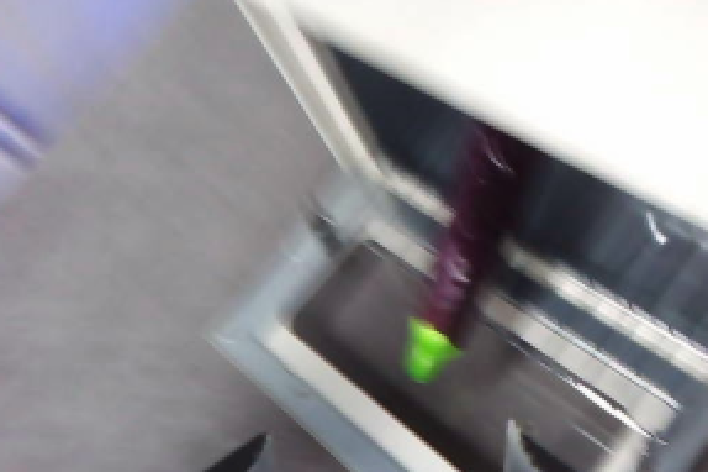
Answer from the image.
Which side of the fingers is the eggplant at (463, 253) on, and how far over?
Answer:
0.037 m right, approximately.
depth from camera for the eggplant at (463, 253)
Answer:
Around 0.342 m.
